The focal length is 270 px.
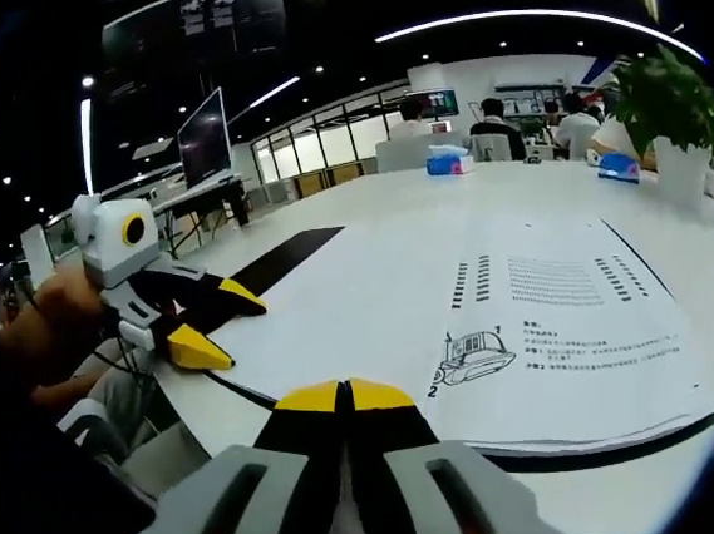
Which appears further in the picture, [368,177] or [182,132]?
[368,177]

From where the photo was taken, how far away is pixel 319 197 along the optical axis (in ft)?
2.990

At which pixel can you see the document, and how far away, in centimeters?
[543,321], 12.3 centimeters

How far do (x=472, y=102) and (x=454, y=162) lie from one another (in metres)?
4.466

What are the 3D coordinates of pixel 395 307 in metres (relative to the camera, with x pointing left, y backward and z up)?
(-0.028, -0.184, -0.029)

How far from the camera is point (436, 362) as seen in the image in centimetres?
12.5

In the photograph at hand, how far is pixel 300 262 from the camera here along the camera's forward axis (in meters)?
0.326

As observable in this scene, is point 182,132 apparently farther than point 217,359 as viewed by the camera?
Yes

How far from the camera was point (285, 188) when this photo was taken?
560.7 centimetres

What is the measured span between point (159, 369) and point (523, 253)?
33.3 cm

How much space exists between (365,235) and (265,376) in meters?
0.257

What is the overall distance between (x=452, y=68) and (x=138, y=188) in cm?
712.3

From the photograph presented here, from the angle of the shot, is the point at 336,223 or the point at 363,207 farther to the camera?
the point at 363,207

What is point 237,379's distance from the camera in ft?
0.481

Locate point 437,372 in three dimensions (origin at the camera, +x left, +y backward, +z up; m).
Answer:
(-0.040, -0.119, -0.052)

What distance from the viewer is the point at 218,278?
22.0 cm

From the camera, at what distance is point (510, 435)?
74 mm

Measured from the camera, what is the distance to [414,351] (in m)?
0.139

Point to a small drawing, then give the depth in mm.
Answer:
(474, 352), 122 mm
